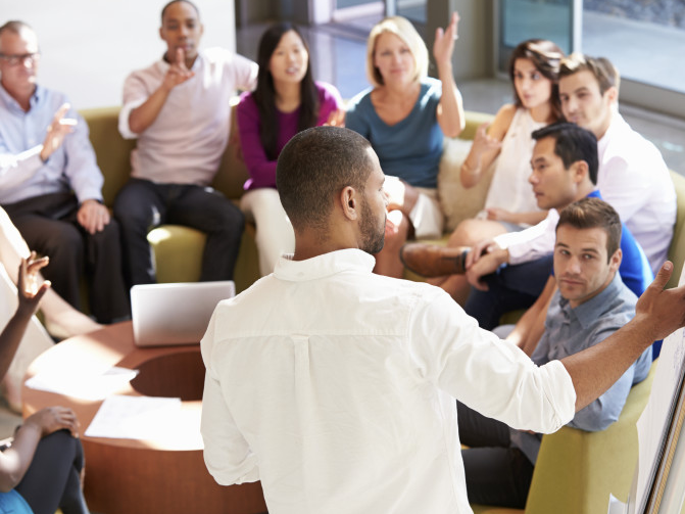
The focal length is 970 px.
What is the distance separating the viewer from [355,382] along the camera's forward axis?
1.60 metres

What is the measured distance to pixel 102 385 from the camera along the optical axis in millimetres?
3176

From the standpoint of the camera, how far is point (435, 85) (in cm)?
443

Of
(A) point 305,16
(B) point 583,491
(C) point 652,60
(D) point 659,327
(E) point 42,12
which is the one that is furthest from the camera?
(A) point 305,16

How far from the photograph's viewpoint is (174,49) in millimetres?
4611

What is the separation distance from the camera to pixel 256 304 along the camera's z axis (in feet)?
5.49

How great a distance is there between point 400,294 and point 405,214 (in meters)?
2.70

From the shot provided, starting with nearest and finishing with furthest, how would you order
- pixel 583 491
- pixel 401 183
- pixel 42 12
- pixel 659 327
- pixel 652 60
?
pixel 659 327
pixel 583 491
pixel 401 183
pixel 42 12
pixel 652 60

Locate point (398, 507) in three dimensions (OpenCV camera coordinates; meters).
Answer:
(0.10, 0.43, 1.68)

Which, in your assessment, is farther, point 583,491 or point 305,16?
point 305,16

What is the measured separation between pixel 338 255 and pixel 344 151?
173 mm

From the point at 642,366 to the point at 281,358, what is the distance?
1346 millimetres

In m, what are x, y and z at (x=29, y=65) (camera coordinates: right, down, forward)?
(-1.37, -0.84, 4.28)

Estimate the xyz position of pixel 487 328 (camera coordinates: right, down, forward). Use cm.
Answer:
(56, 27, 373)

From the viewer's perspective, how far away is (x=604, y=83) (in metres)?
3.67

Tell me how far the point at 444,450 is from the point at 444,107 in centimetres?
282

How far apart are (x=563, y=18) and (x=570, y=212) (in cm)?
565

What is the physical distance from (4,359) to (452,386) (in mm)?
1540

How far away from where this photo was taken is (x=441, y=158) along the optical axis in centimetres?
444

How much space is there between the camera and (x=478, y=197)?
168 inches

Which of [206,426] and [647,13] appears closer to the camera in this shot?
[206,426]

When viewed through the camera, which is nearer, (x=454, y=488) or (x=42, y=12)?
(x=454, y=488)

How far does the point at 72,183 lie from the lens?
4.42 metres
